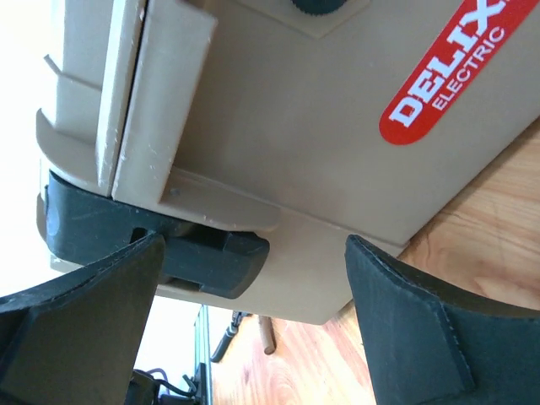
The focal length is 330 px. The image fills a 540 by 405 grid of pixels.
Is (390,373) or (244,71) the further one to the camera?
(244,71)

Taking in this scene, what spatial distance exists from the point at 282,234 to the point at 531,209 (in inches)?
4.69

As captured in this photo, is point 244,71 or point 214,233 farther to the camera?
point 214,233

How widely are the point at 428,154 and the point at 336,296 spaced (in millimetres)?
116

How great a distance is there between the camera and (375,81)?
13.9 centimetres

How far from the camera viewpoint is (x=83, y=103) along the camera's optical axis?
133 mm

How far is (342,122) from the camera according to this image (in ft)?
0.489

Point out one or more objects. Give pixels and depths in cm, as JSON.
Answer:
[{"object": "black latch", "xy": [170, 245], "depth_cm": 15.2}, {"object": "red label", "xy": [447, 76], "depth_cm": 14.1}]

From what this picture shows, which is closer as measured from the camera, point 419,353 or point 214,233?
point 419,353

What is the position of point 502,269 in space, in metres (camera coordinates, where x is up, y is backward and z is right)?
(-0.032, -0.151, 0.109)

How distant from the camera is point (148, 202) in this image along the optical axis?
0.136 m

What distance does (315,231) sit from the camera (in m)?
0.188

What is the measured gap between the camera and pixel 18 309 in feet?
0.220

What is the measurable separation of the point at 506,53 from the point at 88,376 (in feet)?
0.629

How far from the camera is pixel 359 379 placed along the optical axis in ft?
0.708

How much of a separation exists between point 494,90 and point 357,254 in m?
0.098

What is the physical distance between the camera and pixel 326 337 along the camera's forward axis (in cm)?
26.7

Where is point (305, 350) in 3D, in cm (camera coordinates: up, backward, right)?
(-13.3, -28.9, 3.4)
